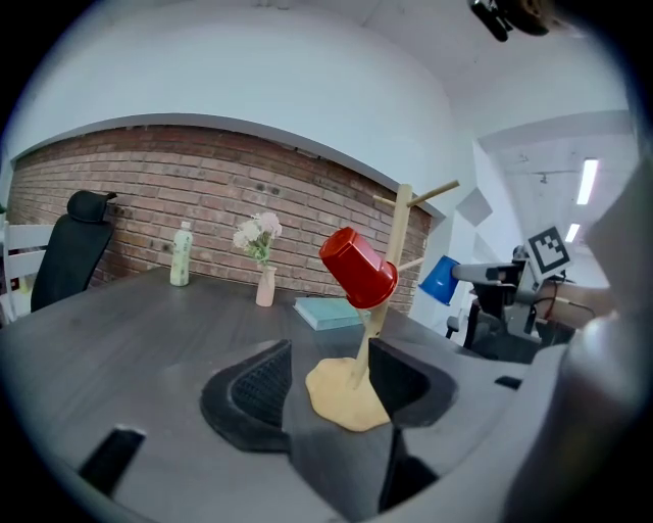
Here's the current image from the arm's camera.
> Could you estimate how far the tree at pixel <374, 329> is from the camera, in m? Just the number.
0.204
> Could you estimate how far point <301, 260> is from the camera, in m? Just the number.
0.736
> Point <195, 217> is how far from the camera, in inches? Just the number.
21.5
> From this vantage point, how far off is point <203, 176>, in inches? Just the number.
20.9
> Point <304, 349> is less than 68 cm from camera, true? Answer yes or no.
yes
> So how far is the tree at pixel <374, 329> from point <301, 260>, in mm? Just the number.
576
